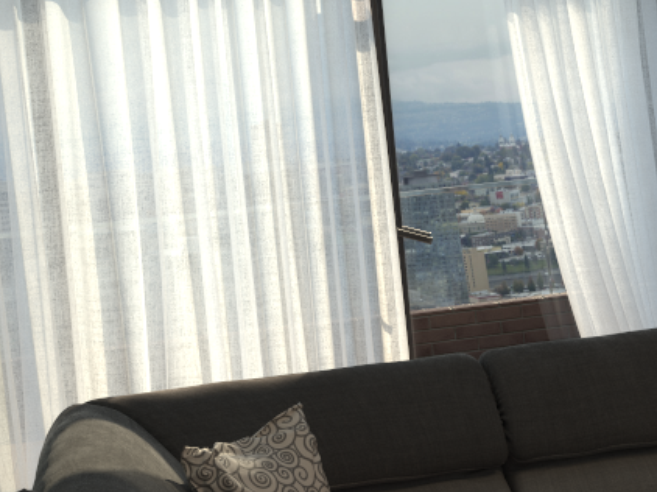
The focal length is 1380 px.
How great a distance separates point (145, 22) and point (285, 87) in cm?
52

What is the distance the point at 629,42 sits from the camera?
16.0 feet

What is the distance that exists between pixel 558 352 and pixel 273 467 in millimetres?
826

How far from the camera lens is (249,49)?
4.84m

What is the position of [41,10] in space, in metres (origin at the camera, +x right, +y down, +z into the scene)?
(-0.96, -0.79, 4.62)

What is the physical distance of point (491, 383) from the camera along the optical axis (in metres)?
3.36

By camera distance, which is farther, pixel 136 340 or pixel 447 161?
pixel 447 161

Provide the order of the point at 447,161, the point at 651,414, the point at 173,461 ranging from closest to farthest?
the point at 173,461 < the point at 651,414 < the point at 447,161

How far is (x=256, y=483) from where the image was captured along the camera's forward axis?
293 cm

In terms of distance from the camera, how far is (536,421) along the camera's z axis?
3.26 m

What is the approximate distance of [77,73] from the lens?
4.64m

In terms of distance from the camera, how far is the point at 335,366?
15.9 ft

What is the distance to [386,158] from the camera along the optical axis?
482 centimetres

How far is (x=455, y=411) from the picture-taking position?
128 inches

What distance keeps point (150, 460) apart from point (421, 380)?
0.73 metres

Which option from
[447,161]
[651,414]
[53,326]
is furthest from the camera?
[447,161]

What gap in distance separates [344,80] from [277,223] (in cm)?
55

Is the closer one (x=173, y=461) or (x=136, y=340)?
(x=173, y=461)

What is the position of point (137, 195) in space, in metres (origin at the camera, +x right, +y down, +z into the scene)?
(-0.65, -0.17, 4.71)

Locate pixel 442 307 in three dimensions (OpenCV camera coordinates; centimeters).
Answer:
(45, 24, 538)

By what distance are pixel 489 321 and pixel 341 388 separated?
2157mm

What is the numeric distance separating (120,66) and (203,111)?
322 millimetres

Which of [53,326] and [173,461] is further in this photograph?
[53,326]
